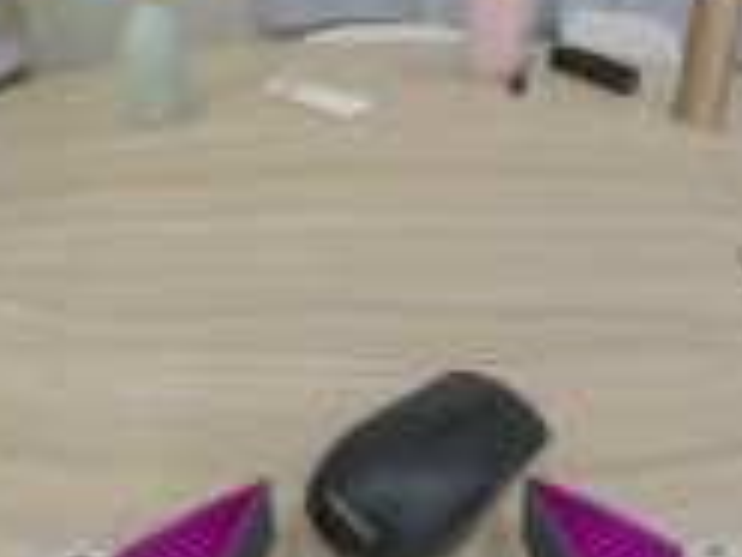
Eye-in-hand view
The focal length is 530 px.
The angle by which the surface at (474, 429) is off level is 18°.
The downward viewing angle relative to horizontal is 40°.
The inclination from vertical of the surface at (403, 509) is 66°.
